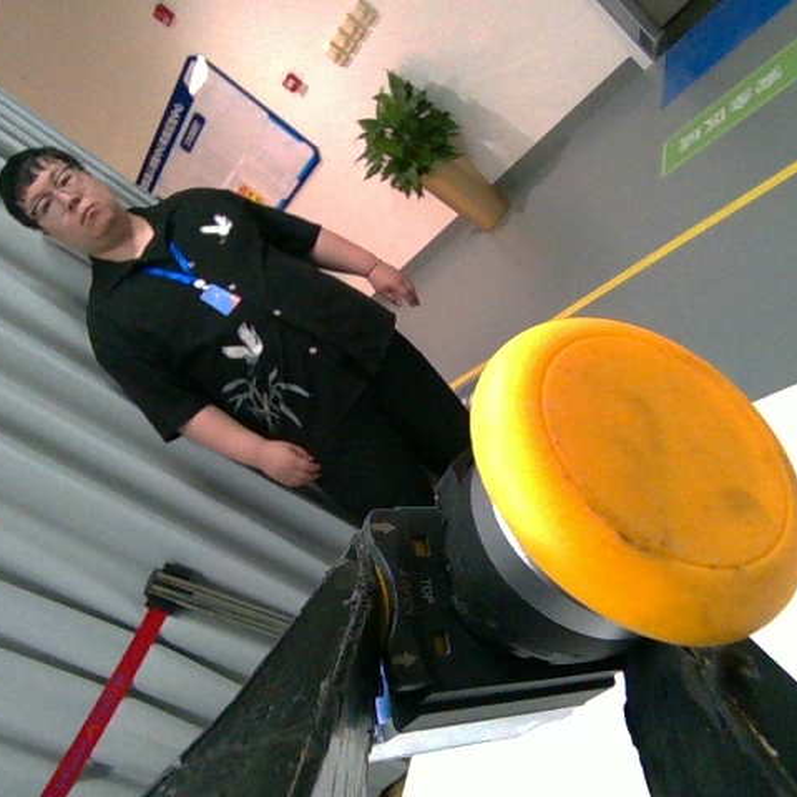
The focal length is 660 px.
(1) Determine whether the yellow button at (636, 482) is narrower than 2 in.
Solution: Yep.
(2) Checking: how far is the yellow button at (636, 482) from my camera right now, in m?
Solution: 0.067 m, roughly.
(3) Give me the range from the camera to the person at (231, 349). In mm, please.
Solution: I'd say 1264 mm.
